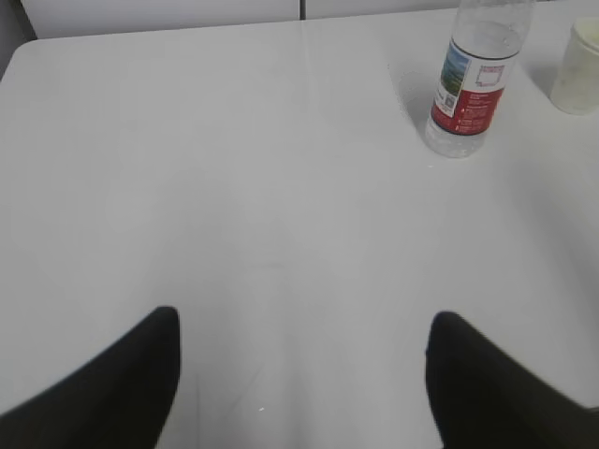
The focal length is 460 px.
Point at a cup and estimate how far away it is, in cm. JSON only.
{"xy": [579, 65], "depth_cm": 49.0}
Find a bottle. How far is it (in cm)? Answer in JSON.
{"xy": [470, 89], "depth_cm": 41.6}
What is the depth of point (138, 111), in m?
0.534
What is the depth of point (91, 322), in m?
0.365
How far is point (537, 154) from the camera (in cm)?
48.7
